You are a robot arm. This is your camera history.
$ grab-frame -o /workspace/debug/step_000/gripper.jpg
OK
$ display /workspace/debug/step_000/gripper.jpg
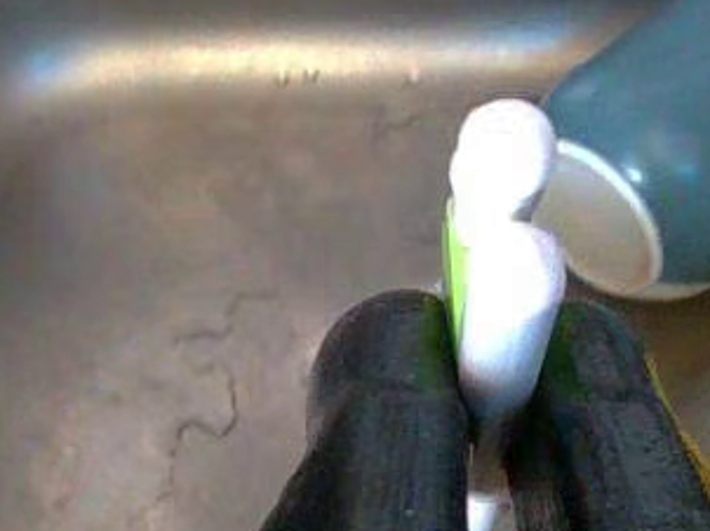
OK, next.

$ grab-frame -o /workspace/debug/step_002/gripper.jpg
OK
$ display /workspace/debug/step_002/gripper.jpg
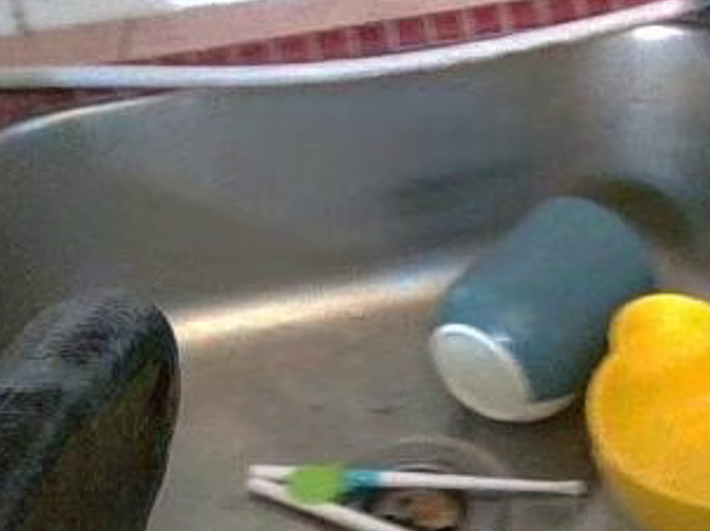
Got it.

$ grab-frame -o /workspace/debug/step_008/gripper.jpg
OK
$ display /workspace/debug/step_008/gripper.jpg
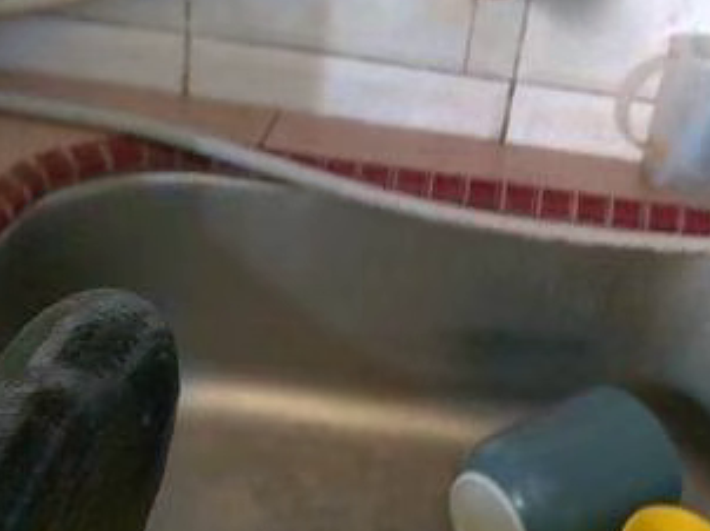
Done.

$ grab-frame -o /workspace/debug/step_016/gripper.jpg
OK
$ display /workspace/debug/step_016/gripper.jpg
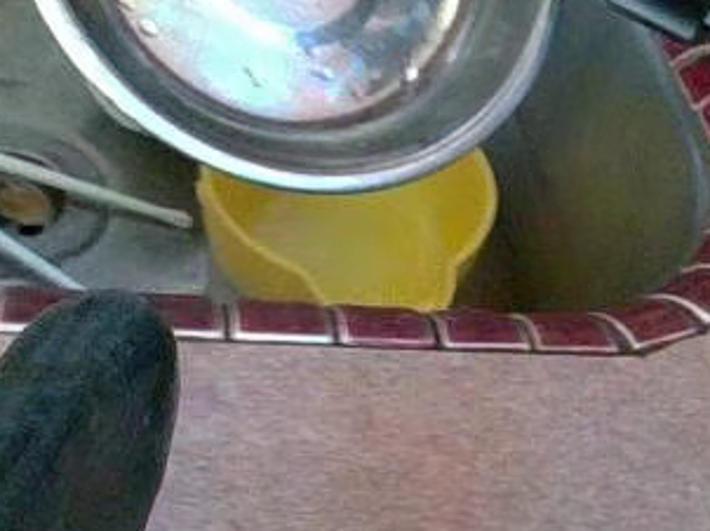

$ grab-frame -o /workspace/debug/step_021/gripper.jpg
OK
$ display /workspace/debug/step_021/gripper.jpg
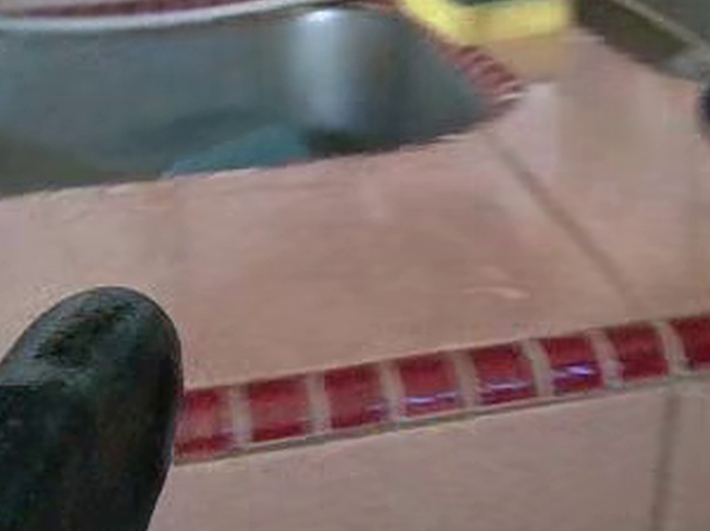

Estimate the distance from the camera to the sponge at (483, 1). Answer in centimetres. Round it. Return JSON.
{"value_cm": 52}

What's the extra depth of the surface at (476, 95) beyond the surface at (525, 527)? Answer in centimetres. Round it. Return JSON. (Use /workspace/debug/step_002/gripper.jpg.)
{"value_cm": 6}

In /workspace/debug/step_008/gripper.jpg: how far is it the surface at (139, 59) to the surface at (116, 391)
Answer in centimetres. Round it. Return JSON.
{"value_cm": 51}

